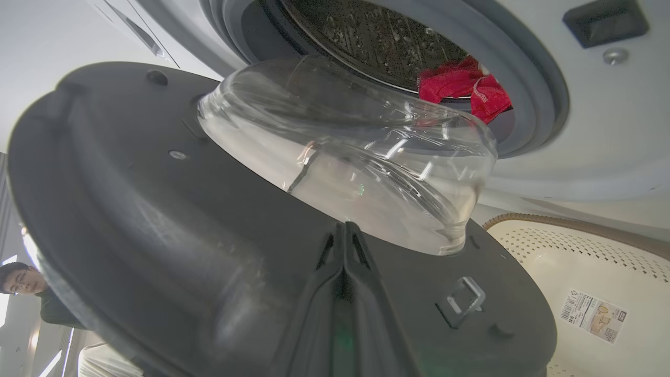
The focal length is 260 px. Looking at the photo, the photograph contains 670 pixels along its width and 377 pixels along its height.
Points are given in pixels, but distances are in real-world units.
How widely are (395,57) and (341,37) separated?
0.092 meters

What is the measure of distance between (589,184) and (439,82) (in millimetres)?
213

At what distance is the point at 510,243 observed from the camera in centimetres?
47.5

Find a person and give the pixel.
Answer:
[20,283]

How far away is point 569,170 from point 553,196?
80mm

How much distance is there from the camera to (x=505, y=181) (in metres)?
0.374

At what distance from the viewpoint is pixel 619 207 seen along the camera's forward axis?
244 mm

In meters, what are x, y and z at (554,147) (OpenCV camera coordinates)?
(0.193, -0.034, 0.221)

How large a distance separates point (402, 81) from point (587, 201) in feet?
0.916

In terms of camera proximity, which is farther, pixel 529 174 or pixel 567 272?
pixel 567 272

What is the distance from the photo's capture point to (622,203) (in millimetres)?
234

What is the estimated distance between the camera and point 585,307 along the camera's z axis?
0.400 meters

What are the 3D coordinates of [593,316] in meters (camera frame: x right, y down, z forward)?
(0.411, 0.208, 0.388)

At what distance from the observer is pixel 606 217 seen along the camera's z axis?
280mm

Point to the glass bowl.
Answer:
(356, 157)

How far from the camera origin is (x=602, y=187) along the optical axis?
23.4 cm

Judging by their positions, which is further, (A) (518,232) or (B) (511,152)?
(A) (518,232)

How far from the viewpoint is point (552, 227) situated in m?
0.400
